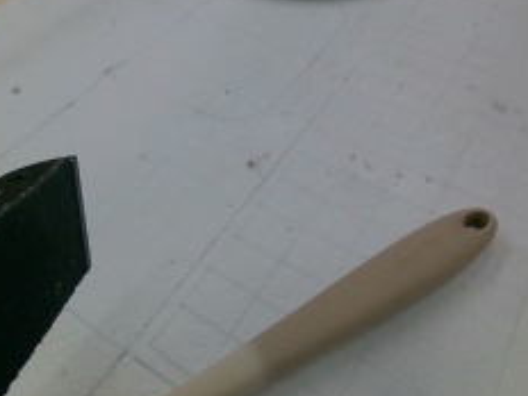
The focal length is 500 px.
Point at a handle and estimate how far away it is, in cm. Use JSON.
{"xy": [429, 256], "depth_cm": 20.0}
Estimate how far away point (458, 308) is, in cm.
20.0
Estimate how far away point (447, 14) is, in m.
0.346
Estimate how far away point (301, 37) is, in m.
0.329
